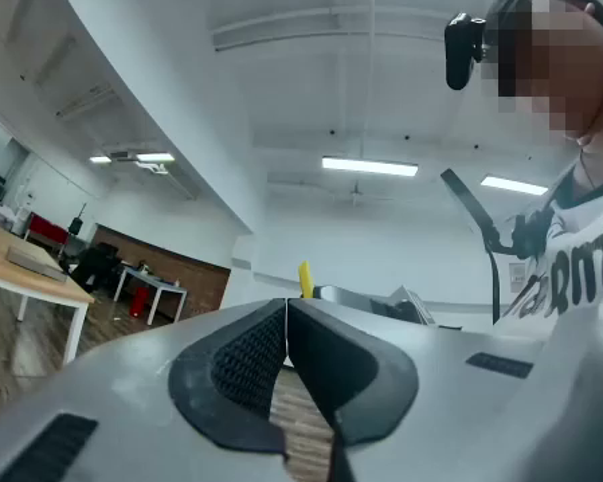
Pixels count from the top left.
What's the difference between how far pixel [215, 242] is and how far pixel [359, 164] is from the camera in meters? 1.68
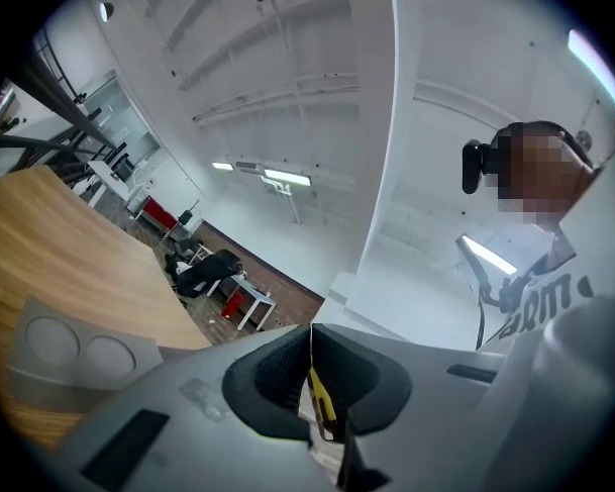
What's the difference between how far pixel [169, 214] is and how far pixel [316, 139] is from the camera in meters? 1.24
